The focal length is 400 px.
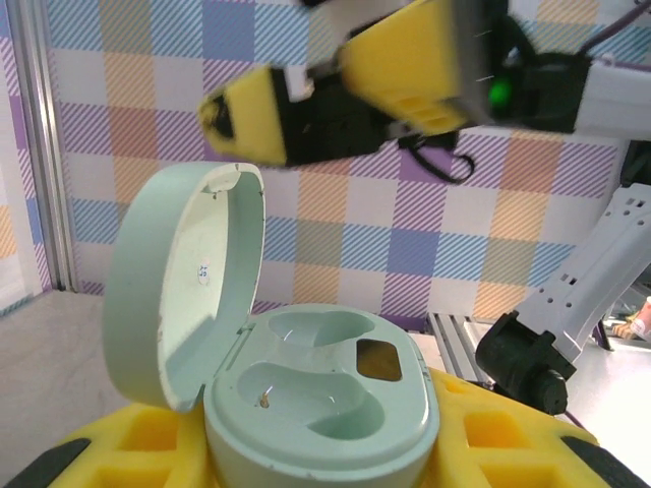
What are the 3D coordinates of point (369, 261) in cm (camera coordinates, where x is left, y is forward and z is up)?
(-9.4, 75.6, -3.1)

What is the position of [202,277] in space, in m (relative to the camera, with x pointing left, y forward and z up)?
(0.025, 0.085, -0.007)

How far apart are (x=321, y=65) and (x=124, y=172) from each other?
625mm

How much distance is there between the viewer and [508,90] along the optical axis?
0.875 ft

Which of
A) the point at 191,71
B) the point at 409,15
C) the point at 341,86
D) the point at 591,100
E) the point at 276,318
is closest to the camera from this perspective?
the point at 276,318

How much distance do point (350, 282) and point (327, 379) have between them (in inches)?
27.79

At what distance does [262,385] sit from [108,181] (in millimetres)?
803

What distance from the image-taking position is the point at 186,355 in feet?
0.249

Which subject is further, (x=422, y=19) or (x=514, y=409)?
(x=422, y=19)

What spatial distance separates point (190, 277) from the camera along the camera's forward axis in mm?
78

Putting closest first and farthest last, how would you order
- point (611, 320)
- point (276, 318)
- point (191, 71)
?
point (276, 318)
point (191, 71)
point (611, 320)

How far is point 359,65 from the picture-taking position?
13.6cm

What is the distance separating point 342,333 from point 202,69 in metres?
0.696

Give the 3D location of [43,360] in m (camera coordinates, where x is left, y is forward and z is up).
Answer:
(0.386, 0.551, -0.161)

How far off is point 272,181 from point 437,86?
1.985 feet

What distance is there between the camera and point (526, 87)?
10.45 inches

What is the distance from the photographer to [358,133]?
22.9 cm

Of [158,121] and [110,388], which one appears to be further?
[158,121]

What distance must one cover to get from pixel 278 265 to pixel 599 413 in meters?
0.551

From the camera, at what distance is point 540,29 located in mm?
617

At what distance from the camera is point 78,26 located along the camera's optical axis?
672 mm

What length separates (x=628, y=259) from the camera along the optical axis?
392 millimetres

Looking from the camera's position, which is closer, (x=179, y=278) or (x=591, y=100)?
(x=179, y=278)
